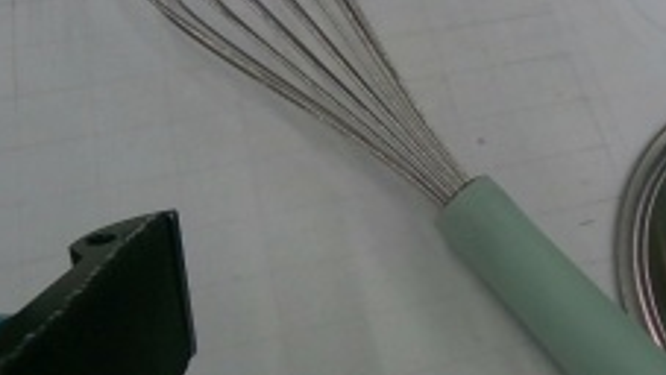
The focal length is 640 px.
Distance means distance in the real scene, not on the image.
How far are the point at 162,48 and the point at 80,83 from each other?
0.03 m

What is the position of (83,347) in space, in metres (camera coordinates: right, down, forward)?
(-0.026, 0.017, 0.072)

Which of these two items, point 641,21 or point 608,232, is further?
point 641,21

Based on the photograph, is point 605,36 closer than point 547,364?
No

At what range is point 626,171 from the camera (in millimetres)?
207

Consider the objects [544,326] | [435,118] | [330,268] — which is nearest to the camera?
[544,326]

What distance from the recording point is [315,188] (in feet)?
0.68

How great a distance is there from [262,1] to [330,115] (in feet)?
0.18

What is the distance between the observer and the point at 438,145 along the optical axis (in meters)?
0.21

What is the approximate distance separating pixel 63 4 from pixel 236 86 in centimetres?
7.0

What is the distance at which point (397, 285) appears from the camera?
0.636 ft

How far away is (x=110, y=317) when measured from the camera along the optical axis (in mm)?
77

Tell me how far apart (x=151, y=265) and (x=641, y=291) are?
0.16 metres

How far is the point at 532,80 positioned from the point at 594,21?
3.8cm

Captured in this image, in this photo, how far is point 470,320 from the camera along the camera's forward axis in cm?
18.8

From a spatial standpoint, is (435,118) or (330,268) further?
(435,118)

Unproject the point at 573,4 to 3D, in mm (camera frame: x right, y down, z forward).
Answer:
(92, -71, 236)

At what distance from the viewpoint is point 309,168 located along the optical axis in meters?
0.21

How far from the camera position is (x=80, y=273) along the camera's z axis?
0.08 meters

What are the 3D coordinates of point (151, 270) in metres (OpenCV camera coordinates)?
(-0.023, 0.011, 0.088)

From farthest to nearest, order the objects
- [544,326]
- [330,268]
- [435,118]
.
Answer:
[435,118] > [330,268] > [544,326]

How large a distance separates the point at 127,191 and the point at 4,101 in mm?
54

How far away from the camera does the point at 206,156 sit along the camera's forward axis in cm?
21.4
